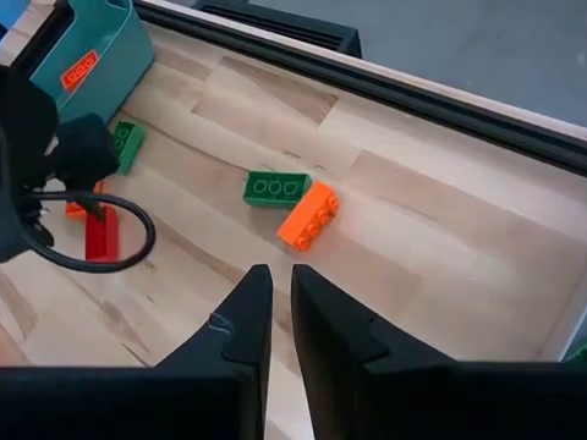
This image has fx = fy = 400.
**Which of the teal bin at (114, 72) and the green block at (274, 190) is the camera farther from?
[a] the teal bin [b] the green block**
[a] the teal bin

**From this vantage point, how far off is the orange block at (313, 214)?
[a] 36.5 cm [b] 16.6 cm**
[a] 36.5 cm

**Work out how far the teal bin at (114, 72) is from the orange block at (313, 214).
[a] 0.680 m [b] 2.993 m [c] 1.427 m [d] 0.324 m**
[d] 0.324 m

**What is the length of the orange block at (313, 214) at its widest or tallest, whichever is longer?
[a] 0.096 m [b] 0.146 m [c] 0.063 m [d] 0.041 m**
[c] 0.063 m

